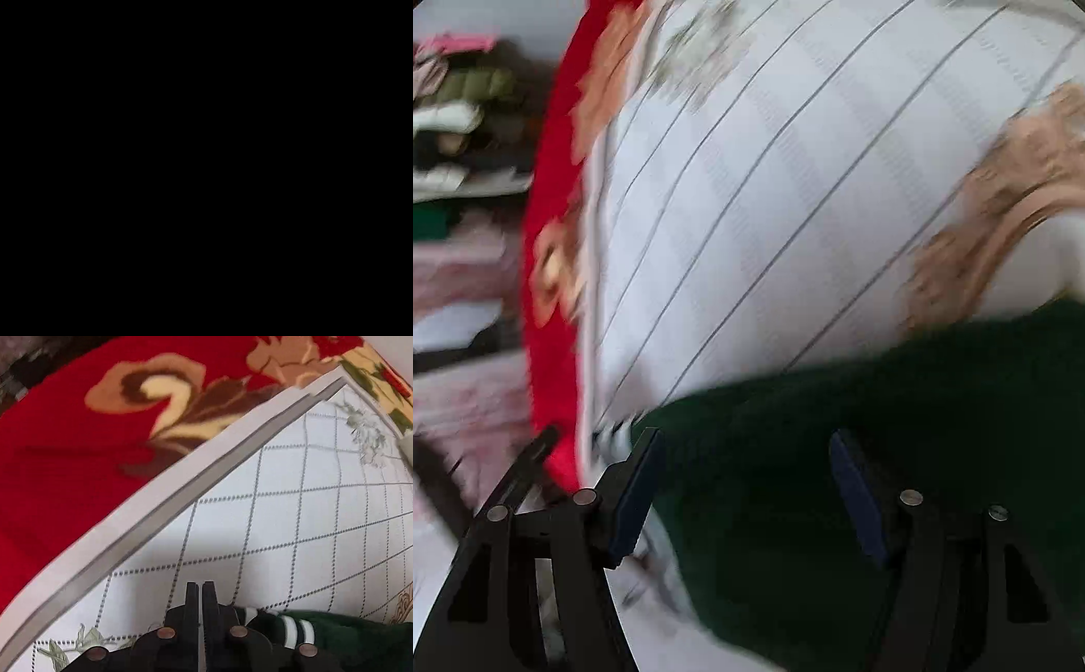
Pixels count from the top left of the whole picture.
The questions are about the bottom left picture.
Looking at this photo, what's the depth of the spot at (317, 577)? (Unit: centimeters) Approximately 22.0 cm.
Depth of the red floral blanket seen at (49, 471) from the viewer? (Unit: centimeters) It's about 20.3 cm away.
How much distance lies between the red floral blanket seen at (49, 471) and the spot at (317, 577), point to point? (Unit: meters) They're about 0.324 m apart.
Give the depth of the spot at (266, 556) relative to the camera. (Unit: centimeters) It's about 22.0 cm away.
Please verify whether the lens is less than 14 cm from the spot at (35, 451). No
